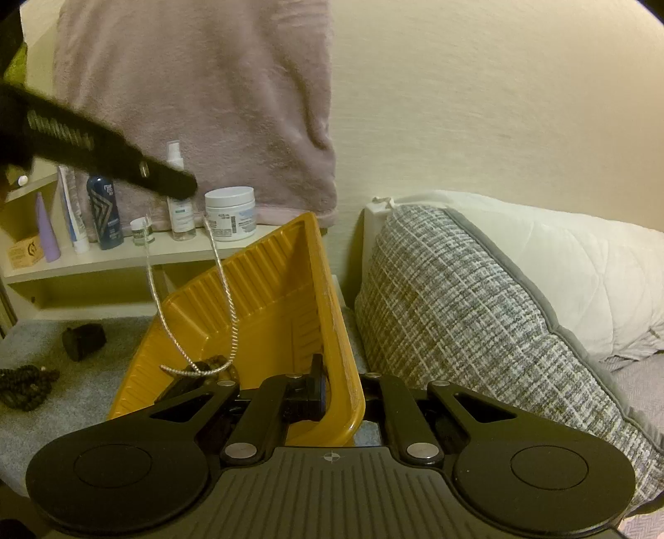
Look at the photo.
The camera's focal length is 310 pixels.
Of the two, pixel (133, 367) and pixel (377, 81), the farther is pixel (377, 81).
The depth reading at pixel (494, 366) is 18.7 centimeters.
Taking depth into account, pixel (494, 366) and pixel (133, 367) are 27.7 centimeters apart.
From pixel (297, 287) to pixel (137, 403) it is 20.2 centimeters.
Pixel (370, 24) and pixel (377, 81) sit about 9.7 centimeters from each other.
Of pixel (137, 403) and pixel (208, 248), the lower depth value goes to pixel (137, 403).
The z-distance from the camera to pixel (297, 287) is 33.6 centimeters.
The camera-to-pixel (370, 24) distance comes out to 33.3 centimeters.
